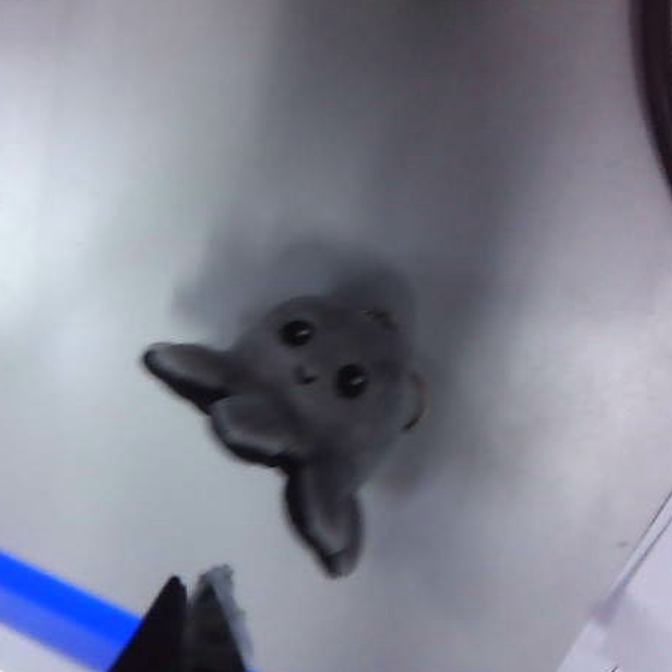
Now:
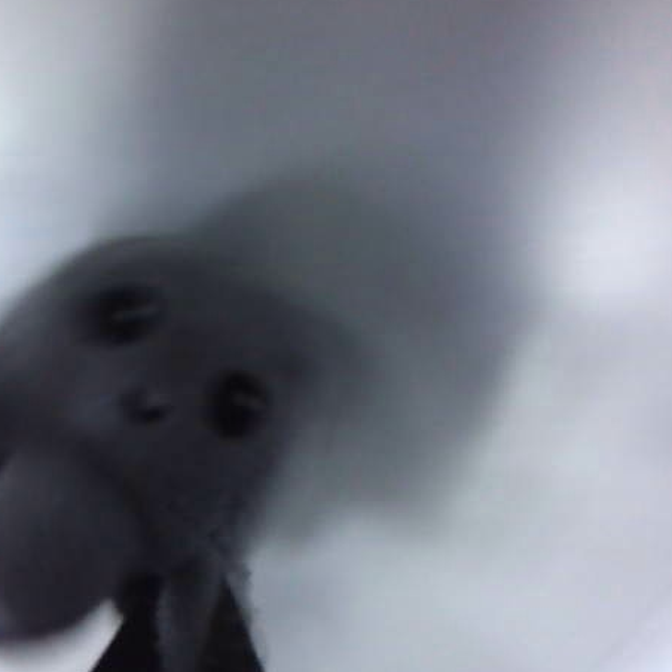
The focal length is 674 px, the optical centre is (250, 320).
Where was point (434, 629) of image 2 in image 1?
[532, 493]
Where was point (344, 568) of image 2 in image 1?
[470, 453]
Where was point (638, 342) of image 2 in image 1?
[646, 291]
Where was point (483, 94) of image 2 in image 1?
[547, 157]
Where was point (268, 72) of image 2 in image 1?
[425, 150]
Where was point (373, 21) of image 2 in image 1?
[485, 122]
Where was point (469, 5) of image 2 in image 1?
[537, 112]
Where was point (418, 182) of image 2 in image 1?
[512, 205]
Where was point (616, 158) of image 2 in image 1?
[623, 187]
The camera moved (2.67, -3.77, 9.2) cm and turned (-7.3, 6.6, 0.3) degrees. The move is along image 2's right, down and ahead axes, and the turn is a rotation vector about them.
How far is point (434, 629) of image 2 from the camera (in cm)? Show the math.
In image 1: (532, 493)
Lens distortion: small
Without the rotation = (532, 493) rotated by (7.3, -6.6, -0.3) degrees = (440, 398)
Parallax in y = 398 - 629 = -231 px
Pixels from centre = 398 - 320 = 78 px
Depth = (focal length * move down - pixels from centre * move ahead) / parallax = (674 * (-3.77) - 78 * 9.2) / (-231) = (-2540.98 - 717.6) / (-231) = -3258.58 / (-231) = 14.1 cm
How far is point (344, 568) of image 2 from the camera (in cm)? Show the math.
In image 1: (470, 453)
Lens distortion: small
Without the rotation = (470, 453) rotated by (7.3, -6.6, -0.3) degrees = (384, 362)
Parallax in y = 362 - 568 = -206 px
Pixels from centre = 362 - 320 = 42 px
Depth = (focal length * move down - pixels from centre * move ahead) / parallax = (674 * (-3.77) - 42 * 9.2) / (-206) = (-2540.98 - 386.4) / (-206) = -2927.38 / (-206) = 14.2 cm
